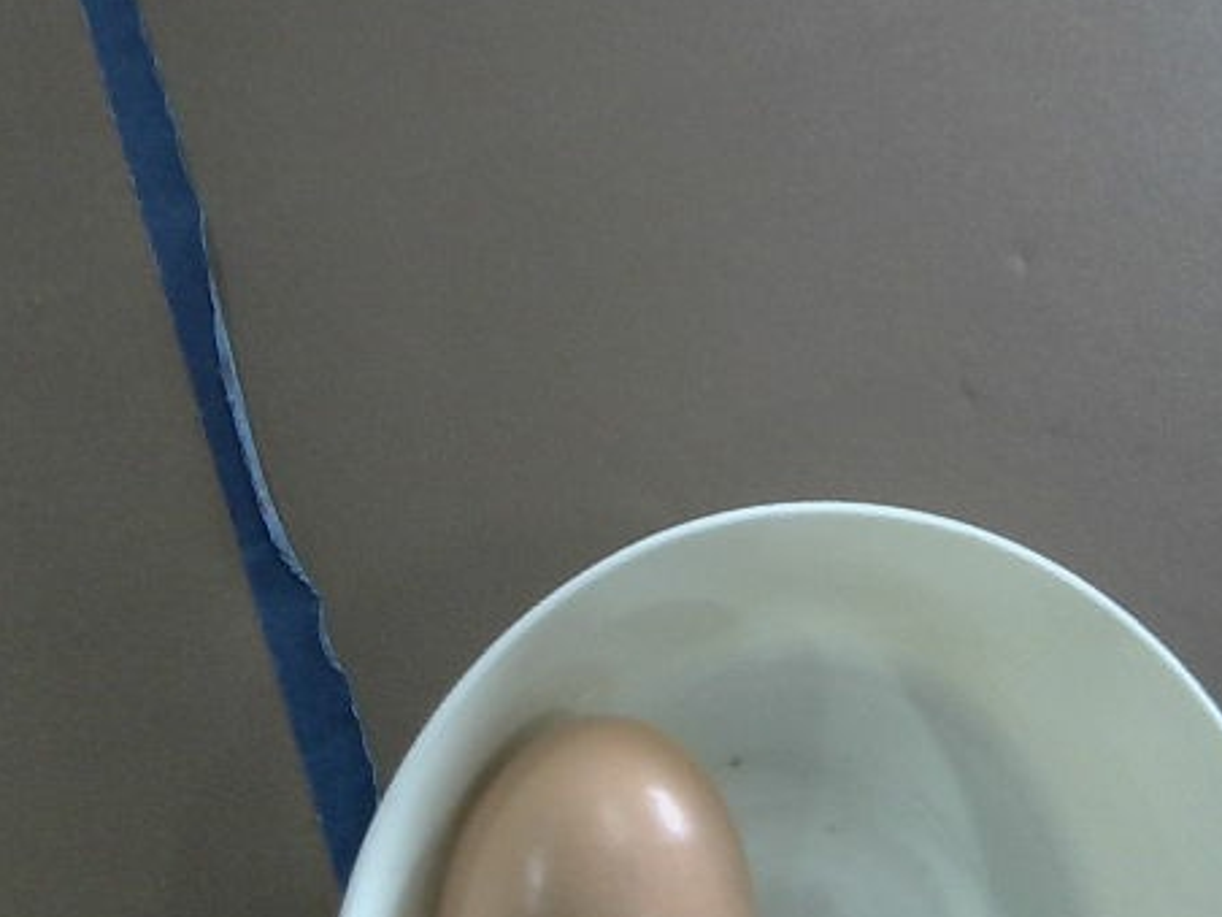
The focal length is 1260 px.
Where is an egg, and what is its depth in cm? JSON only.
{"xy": [588, 875], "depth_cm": 15.7}
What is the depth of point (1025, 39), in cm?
25.6
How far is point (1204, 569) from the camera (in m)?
0.221
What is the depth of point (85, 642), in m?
0.198
